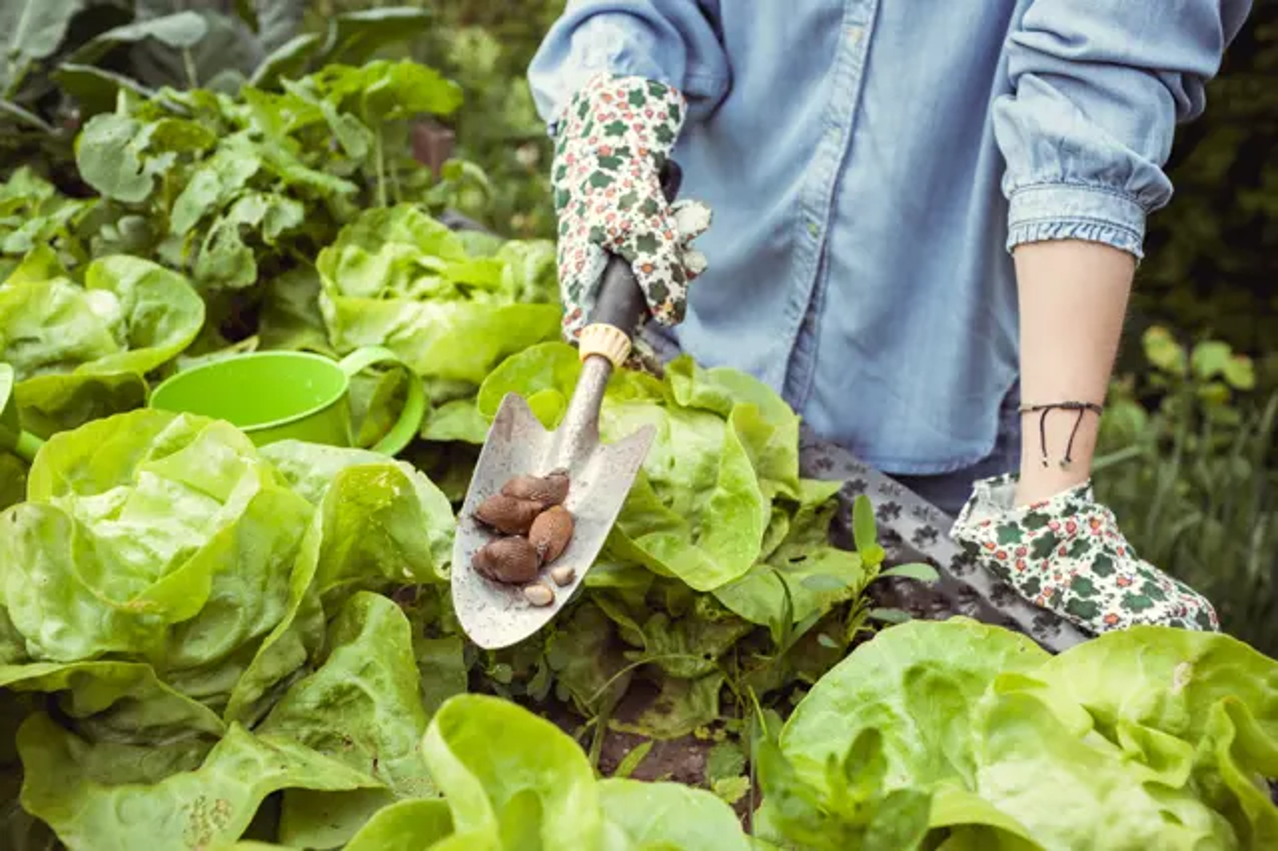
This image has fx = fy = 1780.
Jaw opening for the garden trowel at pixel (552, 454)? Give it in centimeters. 8.9 centimeters
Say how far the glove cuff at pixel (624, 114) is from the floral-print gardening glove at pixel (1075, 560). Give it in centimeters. 41.1 centimeters
